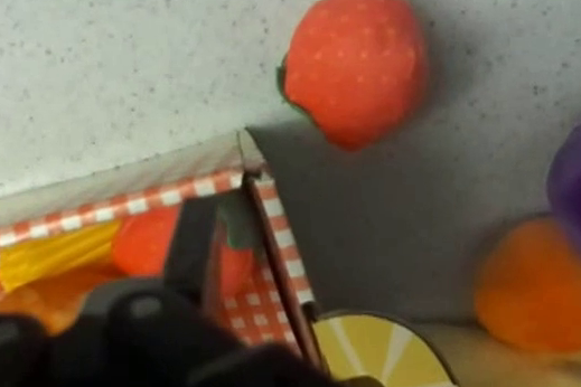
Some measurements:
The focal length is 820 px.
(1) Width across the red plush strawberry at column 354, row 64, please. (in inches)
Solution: roughly 2.0 inches
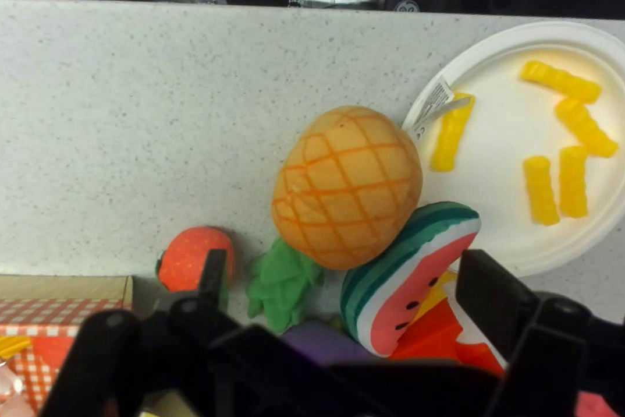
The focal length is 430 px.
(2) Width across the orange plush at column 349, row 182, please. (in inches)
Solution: roughly 3.0 inches
